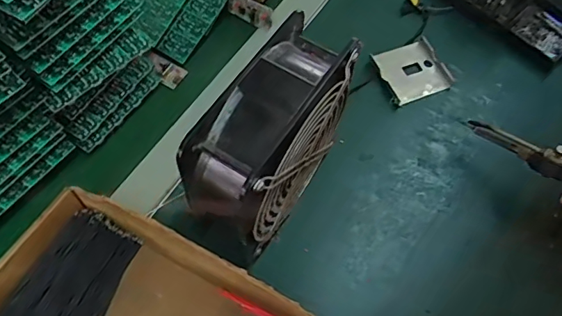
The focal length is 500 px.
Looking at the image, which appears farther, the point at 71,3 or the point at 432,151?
the point at 432,151

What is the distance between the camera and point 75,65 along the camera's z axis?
1.326 ft

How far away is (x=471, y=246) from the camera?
441 mm

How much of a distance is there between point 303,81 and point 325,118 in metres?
0.048

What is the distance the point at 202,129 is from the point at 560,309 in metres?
0.333

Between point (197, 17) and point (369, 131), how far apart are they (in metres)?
0.220

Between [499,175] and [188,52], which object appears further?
[188,52]

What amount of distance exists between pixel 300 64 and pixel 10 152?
246mm

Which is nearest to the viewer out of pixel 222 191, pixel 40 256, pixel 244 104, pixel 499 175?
pixel 244 104

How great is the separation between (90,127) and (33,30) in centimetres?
12.5

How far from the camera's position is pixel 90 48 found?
406mm

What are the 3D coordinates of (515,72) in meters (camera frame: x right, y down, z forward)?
(0.256, -0.093, 0.542)

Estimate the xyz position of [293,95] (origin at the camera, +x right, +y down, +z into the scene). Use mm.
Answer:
(8, -40, 321)

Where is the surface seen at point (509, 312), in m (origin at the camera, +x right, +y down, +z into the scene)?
(0.196, 0.133, 0.428)

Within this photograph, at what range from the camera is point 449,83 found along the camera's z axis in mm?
534

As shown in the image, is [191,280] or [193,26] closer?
[191,280]

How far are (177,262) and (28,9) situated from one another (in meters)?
0.218

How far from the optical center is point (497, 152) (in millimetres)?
486

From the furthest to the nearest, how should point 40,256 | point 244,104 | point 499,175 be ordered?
point 499,175 → point 40,256 → point 244,104

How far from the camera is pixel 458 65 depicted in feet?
1.791

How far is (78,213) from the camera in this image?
41.4 cm

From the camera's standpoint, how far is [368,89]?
51.2cm

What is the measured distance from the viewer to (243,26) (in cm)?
56.8
